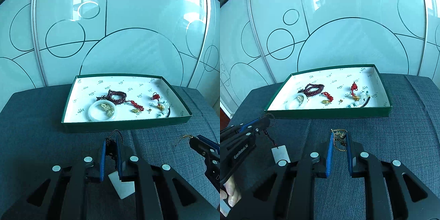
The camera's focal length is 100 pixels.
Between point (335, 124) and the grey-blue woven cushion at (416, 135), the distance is 7 inches.
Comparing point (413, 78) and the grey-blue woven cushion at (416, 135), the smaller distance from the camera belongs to the grey-blue woven cushion at (416, 135).
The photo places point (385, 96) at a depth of 9 inches.
